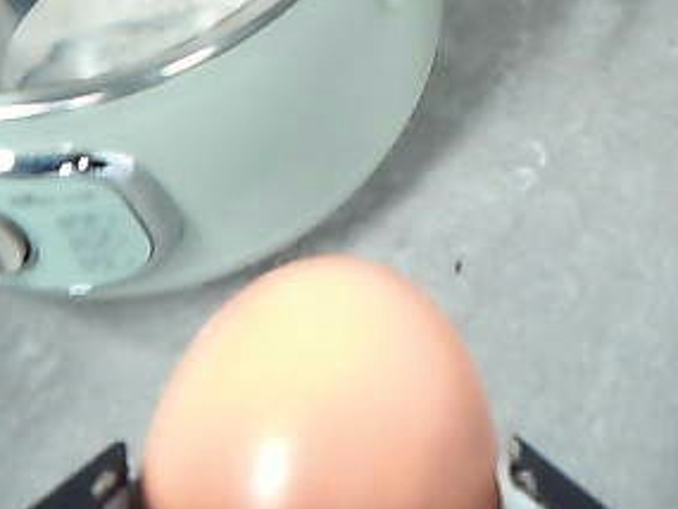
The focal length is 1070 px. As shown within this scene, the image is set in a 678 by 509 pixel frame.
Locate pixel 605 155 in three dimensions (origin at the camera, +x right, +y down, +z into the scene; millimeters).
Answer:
(105, -39, 425)

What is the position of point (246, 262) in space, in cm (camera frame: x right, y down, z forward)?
(-3.4, 0.3, 38.9)

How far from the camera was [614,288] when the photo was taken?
1.307 feet

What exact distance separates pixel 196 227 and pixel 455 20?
0.569 ft

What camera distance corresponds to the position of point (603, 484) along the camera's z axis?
36.6 cm

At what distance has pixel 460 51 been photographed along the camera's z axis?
0.46m

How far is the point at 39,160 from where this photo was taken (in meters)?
0.31

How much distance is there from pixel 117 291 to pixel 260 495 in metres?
0.28

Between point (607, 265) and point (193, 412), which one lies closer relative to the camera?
point (193, 412)

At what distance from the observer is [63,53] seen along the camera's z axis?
0.45m

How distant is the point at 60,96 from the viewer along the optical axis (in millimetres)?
297

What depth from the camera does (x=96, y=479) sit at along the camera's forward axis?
0.11m

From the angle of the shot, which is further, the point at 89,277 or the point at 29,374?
the point at 29,374

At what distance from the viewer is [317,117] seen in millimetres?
349

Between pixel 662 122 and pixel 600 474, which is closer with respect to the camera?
pixel 600 474

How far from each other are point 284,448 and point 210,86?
213 mm

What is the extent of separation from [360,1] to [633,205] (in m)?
0.15
